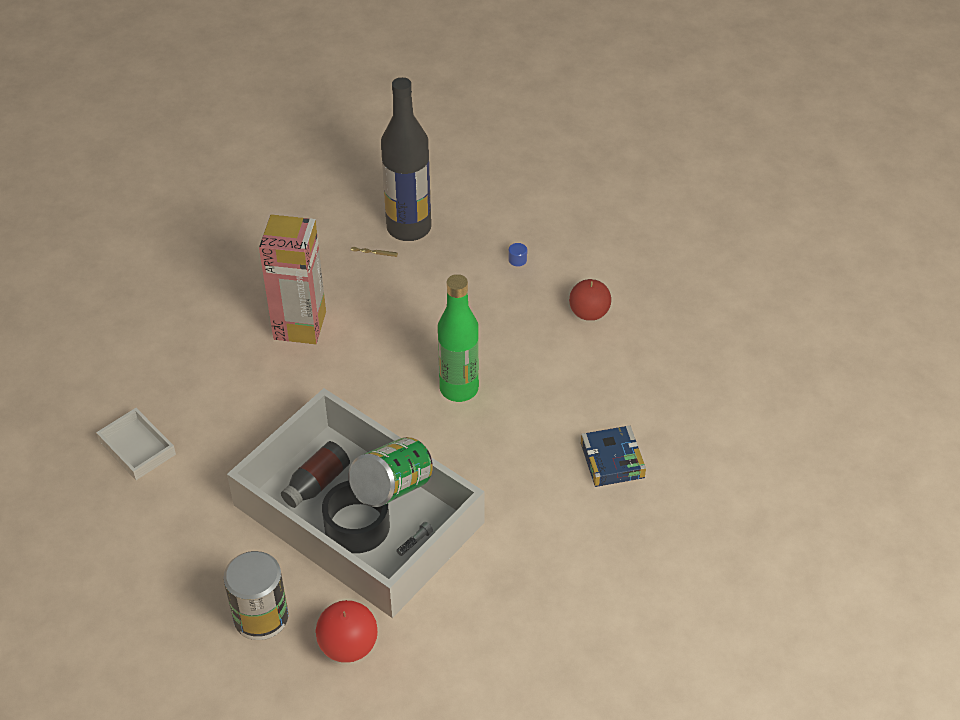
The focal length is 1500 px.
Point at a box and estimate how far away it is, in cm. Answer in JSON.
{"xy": [613, 456], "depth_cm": 216.7}
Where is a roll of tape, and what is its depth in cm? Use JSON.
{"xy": [353, 536], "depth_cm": 205.3}
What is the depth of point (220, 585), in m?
2.06
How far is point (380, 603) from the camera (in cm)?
201.5
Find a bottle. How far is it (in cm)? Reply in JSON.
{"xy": [458, 344], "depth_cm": 216.8}
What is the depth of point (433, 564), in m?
2.04
